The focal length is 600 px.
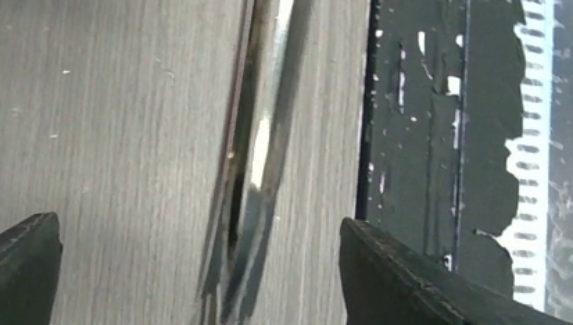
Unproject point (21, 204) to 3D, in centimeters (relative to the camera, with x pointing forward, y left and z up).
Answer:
(29.2, 13.6, -2.2)

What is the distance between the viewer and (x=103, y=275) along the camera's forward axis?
0.998ft

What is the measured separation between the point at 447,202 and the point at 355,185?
0.061 metres

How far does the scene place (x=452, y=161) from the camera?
0.384 meters

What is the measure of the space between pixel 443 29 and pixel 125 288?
249mm

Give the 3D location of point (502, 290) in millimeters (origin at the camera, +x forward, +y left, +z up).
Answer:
(387, -131, -79)

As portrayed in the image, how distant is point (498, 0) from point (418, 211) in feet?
0.485

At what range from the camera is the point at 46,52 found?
0.991 ft

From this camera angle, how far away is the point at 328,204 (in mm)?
354

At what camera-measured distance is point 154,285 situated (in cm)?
31.4

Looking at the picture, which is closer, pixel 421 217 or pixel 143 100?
pixel 143 100

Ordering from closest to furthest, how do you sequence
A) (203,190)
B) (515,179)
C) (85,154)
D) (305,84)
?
(85,154) < (203,190) < (305,84) < (515,179)

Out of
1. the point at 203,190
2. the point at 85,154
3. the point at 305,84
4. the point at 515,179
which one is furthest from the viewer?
the point at 515,179

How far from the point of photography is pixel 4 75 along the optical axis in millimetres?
293

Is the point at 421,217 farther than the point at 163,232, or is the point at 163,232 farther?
the point at 421,217

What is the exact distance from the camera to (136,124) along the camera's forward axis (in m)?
0.317

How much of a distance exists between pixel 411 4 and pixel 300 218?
0.497ft

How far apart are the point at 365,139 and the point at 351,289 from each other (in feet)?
0.759

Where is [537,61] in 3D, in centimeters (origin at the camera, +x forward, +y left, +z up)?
(41.2, -16.1, 6.5)

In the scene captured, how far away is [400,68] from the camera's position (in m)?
0.379

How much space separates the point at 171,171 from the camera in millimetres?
322

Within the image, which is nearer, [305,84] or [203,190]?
[203,190]

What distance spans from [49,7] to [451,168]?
25.4cm
